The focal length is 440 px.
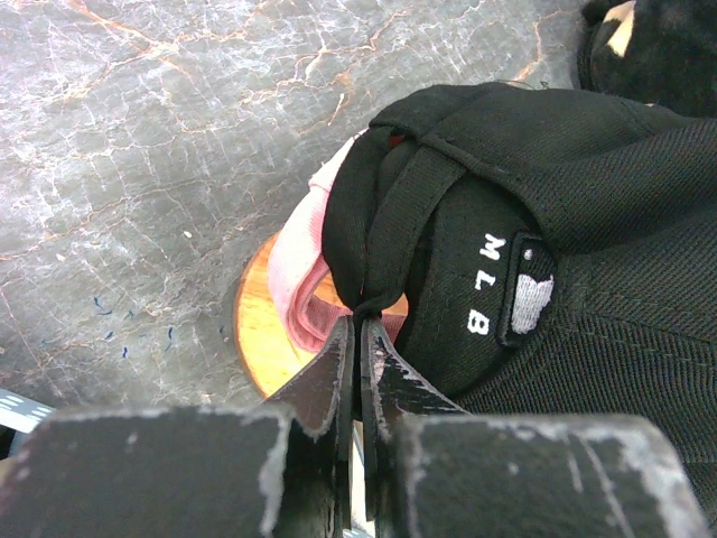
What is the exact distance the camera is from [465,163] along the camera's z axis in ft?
0.46

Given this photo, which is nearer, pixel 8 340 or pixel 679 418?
pixel 679 418

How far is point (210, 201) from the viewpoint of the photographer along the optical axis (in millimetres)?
300

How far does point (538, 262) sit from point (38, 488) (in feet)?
0.43

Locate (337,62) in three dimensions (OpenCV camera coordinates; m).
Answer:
(-0.023, -0.170, 0.360)

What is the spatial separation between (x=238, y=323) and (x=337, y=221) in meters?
0.16

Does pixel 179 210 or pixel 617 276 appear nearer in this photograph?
pixel 617 276

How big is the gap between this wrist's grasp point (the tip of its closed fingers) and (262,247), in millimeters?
171

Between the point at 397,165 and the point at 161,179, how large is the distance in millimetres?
197

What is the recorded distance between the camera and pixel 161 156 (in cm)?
28.8

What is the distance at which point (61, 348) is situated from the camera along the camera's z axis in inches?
9.90

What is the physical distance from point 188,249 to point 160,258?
0.060 feet

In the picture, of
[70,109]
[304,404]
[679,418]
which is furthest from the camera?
[70,109]

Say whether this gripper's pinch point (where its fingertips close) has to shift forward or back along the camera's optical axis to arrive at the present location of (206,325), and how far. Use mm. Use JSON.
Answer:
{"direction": "forward", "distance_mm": 141}

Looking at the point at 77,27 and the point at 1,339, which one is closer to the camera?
the point at 1,339

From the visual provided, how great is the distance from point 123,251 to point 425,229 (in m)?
0.21

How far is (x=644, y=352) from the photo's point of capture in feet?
0.39

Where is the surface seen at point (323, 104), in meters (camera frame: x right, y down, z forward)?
(-0.034, -0.131, 0.349)

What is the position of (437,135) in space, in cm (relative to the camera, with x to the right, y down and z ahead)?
(2.5, -4.5, 14.9)

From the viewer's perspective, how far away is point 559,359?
0.12 m

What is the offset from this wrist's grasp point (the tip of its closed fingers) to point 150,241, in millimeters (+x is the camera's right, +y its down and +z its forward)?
(-136, -36, 131)

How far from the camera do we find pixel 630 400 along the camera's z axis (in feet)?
0.40

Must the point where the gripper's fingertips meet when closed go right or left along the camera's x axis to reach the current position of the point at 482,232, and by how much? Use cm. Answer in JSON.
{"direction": "right", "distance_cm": 3.9}

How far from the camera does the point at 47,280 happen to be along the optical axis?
25.2 centimetres

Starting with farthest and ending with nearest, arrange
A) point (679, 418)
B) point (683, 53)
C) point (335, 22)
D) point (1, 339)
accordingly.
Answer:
point (683, 53) → point (335, 22) → point (1, 339) → point (679, 418)

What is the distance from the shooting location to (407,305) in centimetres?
14.9

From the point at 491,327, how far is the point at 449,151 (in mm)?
59
